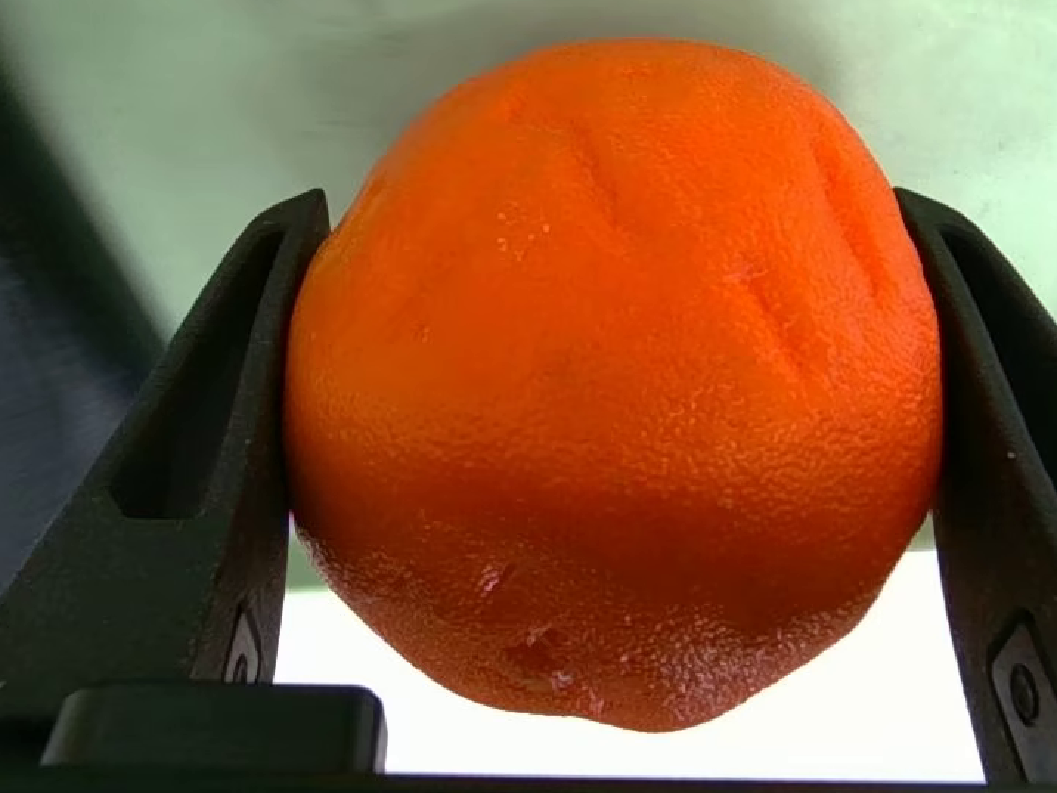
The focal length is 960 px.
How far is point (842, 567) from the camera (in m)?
0.082
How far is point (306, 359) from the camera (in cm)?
9.0
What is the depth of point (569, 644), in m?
0.084
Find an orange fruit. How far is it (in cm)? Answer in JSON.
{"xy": [613, 421], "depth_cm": 7.9}
